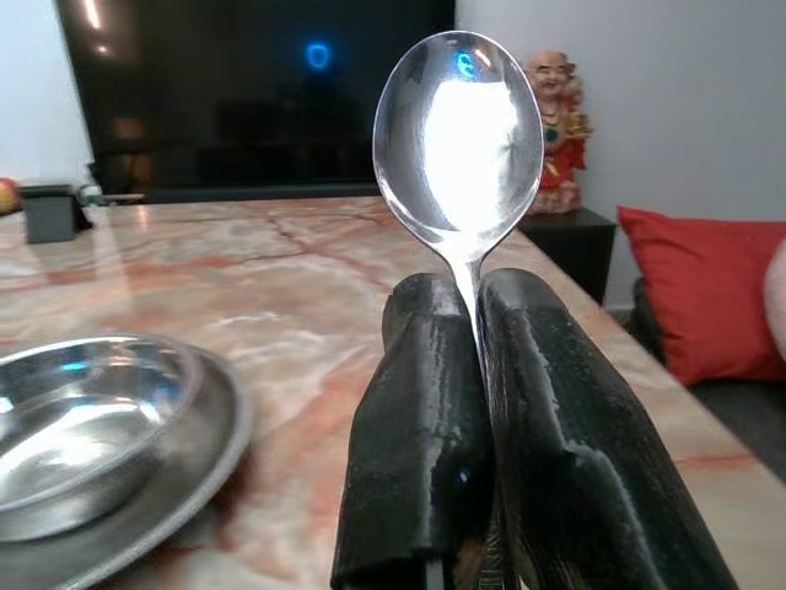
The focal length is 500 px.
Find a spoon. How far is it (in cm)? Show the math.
Pixel: (457, 137)
Edge pixels: (372, 145), (528, 207)
Size in pixels = sqrt((528 - 372)**2 + (207 - 145)**2) = 168 px
True size ~ 4.1 cm
Distance = focal length * true size / size in pixels = 500 * 4.1 / 168 = 12.2 cm
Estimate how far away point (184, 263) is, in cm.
60.3
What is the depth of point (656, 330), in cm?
89.2
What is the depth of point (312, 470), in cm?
27.3
